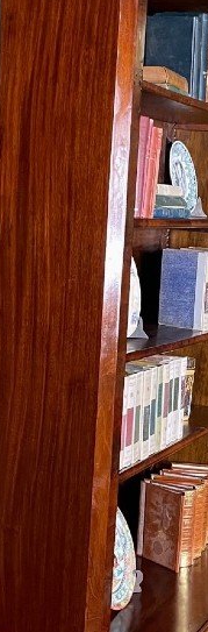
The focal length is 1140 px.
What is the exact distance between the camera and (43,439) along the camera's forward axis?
2217 mm

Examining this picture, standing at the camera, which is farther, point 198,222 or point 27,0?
point 198,222

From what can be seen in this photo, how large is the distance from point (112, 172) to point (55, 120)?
0.50 feet

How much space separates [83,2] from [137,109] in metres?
0.22

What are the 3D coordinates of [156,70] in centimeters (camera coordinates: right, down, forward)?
(12, -54, 253)

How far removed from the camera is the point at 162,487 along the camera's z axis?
287cm

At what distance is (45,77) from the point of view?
84.9 inches

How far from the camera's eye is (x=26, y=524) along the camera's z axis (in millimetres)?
2248

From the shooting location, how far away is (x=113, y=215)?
6.99 ft

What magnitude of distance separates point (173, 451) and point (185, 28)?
1.02 metres

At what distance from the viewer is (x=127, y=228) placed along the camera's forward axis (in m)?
2.18

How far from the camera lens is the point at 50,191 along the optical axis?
2.17 meters

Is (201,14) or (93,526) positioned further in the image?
(201,14)

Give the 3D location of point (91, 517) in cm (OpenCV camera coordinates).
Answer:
(-2, 39, 218)

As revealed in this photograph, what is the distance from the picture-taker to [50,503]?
2.22m

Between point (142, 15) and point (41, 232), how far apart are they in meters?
0.44

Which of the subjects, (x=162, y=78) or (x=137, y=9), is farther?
(x=162, y=78)

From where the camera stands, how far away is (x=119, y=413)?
2.23 m

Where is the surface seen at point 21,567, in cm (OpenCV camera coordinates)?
(-16, 50, 225)

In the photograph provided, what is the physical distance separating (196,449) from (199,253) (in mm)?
674

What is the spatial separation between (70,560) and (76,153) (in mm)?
777
